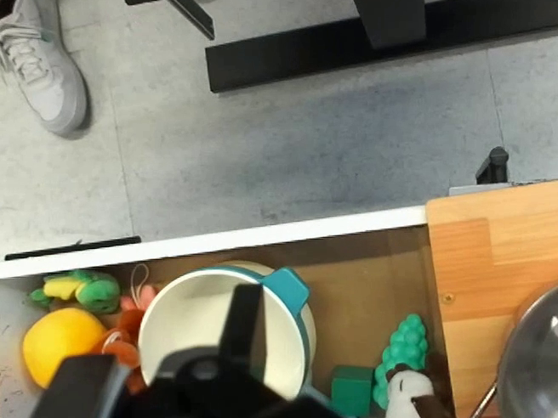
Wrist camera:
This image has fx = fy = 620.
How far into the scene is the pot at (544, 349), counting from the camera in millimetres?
343 mm
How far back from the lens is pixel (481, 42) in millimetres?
941 mm
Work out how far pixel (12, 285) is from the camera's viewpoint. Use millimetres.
510 mm
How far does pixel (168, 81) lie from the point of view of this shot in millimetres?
1090 mm
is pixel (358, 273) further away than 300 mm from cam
yes
